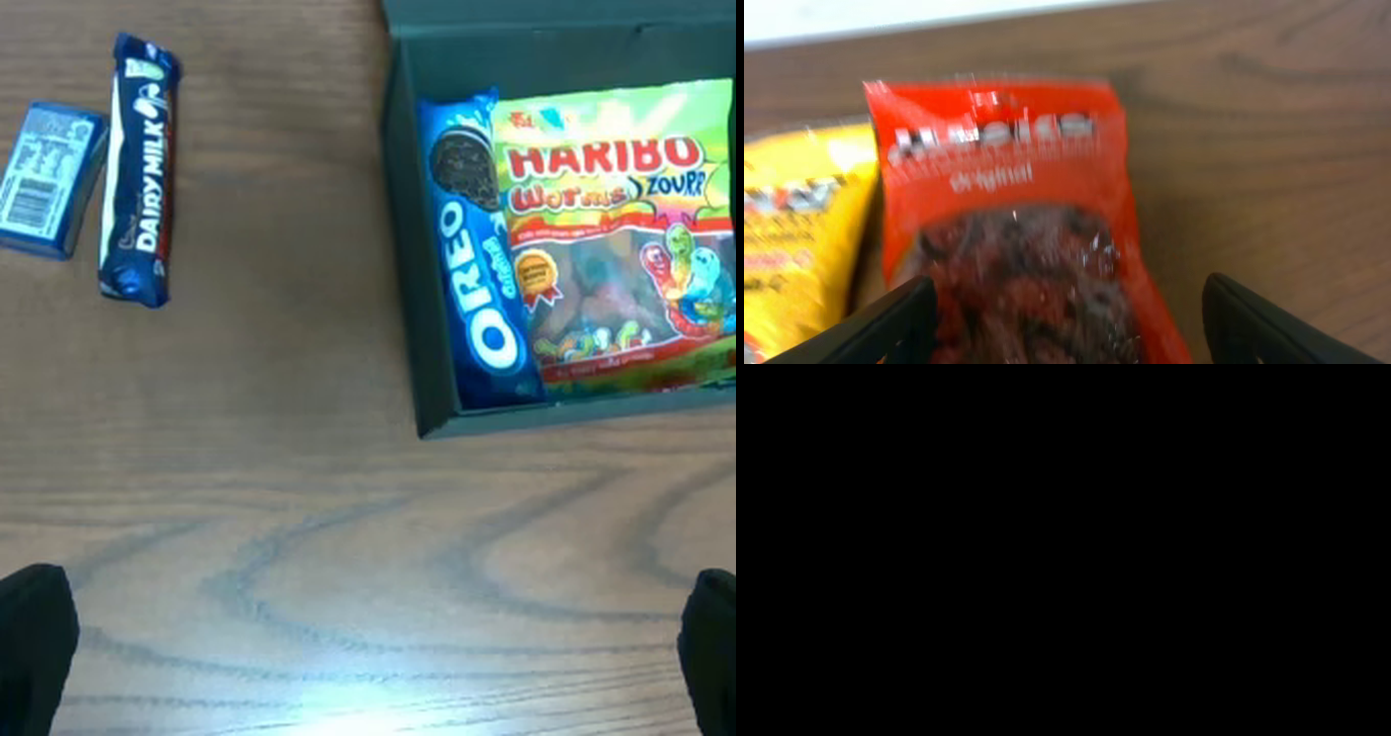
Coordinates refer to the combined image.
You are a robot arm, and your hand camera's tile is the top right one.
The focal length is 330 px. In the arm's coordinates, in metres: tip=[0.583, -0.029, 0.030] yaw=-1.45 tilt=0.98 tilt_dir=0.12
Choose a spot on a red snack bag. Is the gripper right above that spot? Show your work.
Red snack bag: pixel (1017, 223)
Going straight down, the gripper lands at: (1064, 305)
Error right in the picture ~ -0.017 m
Error up in the picture ~ 0.027 m
Picture right, in the arm's axes = (cos(yaw), sin(yaw)) = (cos(-1.45), sin(-1.45)) = (0.121, -0.993)
Picture up, in the arm's axes = (-sin(yaw), cos(yaw)) = (0.993, 0.121)
Move = error right * picture right + error up * picture up = -0.017 * (0.121, -0.993) + 0.027 * (0.993, 0.121) = (0.025, 0.020) m
New position = tip + move = (0.583, -0.029) + (0.025, 0.020) = (0.608, -0.009) m
Length of the move = sqrt(0.025**2 + 0.020**2) = 0.032 m
Lined up (within 0.02 m)? 0.032 >= 0.02, so no
